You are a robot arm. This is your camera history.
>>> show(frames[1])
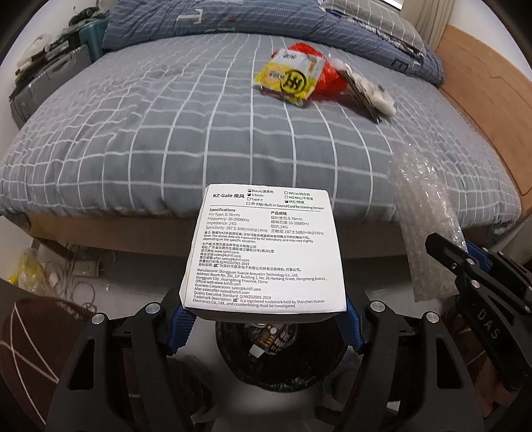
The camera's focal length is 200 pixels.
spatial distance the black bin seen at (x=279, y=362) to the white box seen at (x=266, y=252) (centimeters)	47.7
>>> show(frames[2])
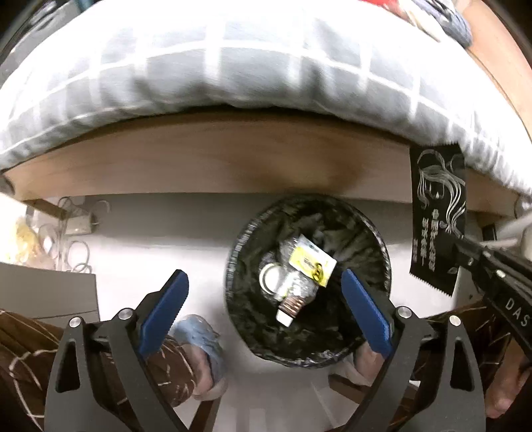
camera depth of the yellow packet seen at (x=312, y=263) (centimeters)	41.5
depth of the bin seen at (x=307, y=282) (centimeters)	41.7
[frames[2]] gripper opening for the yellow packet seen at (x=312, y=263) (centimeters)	6.2
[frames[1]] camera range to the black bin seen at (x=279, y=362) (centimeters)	41.6
